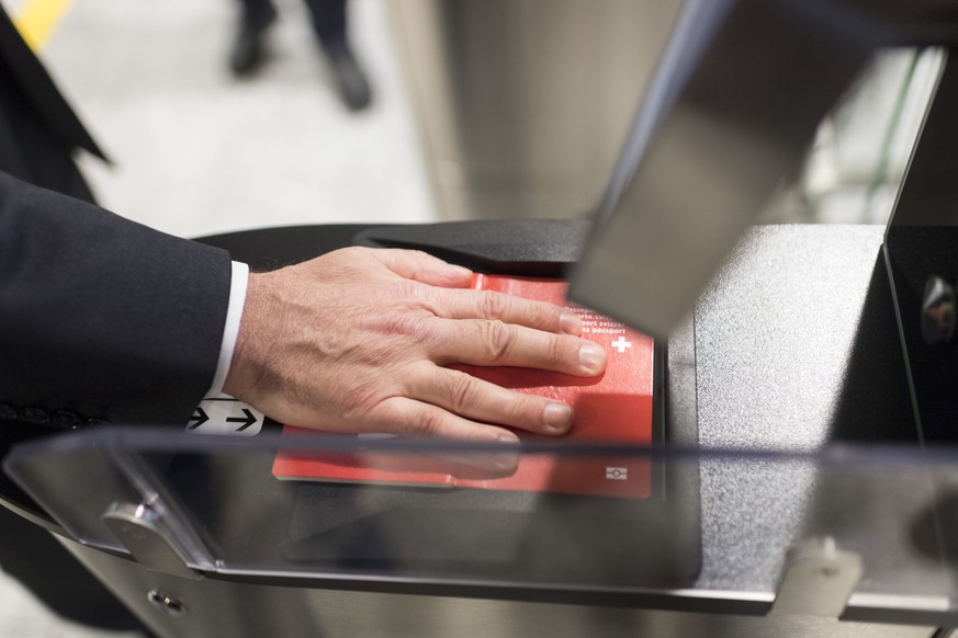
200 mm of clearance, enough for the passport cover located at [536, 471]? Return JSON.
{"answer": true}
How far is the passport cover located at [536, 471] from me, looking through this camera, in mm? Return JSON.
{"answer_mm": 589}
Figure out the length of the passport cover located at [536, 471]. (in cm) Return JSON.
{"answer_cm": 17.5}
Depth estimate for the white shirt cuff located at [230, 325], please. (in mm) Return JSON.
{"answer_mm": 704}
